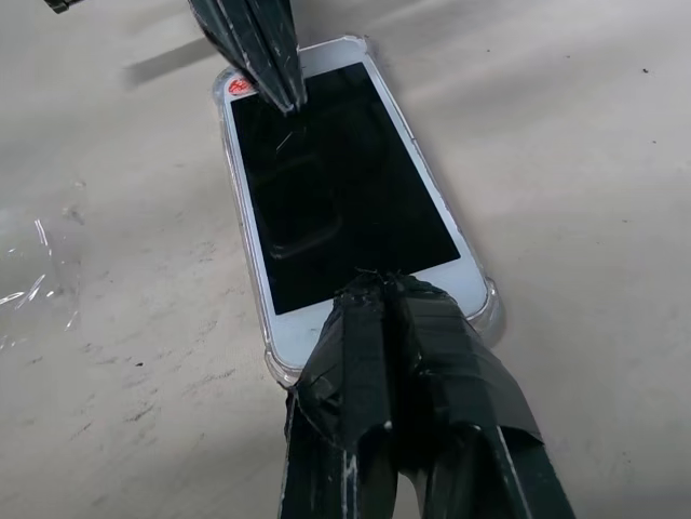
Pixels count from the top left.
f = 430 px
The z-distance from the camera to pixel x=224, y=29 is 13 centimeters.
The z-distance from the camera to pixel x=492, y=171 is 13 centimeters.
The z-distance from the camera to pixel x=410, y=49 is 15 centimeters.
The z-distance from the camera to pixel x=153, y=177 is 15 centimeters.
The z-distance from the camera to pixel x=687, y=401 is 9 centimeters.
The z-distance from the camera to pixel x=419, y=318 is 7 centimeters.
